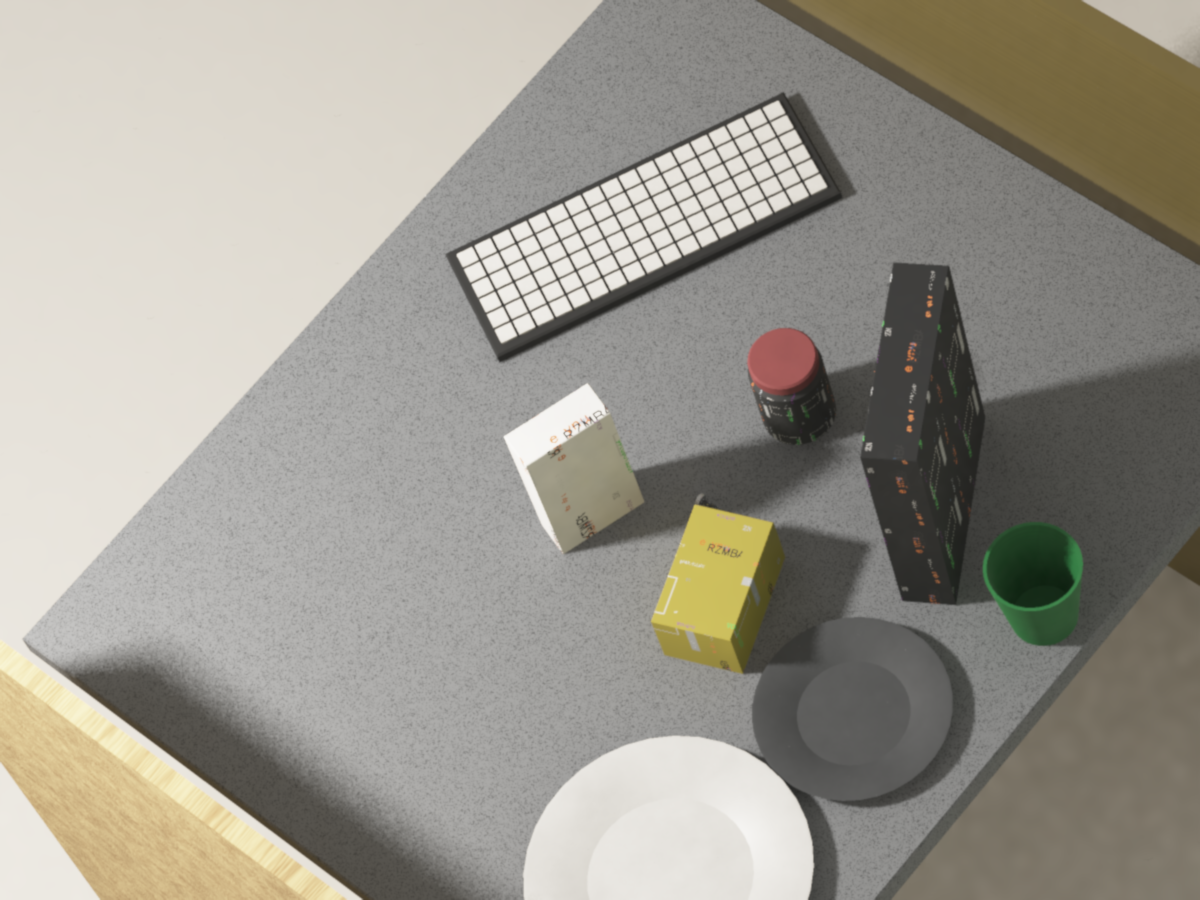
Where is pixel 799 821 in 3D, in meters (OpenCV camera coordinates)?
(0.174, 0.324, 3.970)

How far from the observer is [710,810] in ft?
13.141

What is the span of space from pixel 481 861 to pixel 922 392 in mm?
585

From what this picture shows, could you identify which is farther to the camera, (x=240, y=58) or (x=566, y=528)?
(x=240, y=58)

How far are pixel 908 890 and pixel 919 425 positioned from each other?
109.6cm

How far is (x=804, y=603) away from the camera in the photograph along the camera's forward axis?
4.090 meters

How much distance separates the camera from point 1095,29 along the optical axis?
4013 millimetres

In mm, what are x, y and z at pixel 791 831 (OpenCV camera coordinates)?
(167, 332, 3969)

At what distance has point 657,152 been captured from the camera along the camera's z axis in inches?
170.67

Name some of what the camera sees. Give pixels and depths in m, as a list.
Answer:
- keyboard (642, 226): 4.297 m

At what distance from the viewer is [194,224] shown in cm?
540.1

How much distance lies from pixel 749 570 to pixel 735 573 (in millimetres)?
13

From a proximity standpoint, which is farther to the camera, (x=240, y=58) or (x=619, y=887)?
(x=240, y=58)

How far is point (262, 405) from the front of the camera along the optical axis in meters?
4.298

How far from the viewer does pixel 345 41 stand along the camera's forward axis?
5.487m

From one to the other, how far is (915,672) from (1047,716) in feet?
2.921

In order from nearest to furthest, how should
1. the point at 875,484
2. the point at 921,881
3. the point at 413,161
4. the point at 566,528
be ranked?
the point at 875,484, the point at 566,528, the point at 921,881, the point at 413,161

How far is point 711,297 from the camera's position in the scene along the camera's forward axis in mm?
4261
